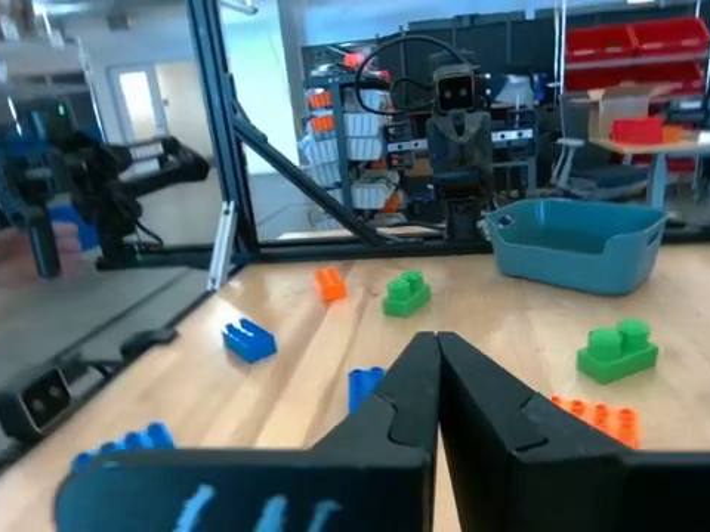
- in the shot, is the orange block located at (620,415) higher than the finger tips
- No
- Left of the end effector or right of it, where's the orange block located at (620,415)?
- Right
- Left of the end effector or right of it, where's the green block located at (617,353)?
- Right
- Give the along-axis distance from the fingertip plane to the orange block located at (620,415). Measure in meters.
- 0.172 m
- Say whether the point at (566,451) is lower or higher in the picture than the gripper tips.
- Lower
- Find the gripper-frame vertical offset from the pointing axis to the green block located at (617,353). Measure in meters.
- 0.150 m down
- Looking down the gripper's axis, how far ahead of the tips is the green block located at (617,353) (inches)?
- 9.8 in
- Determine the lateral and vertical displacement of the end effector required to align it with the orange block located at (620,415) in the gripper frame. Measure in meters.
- 0.147 m right and 0.153 m down
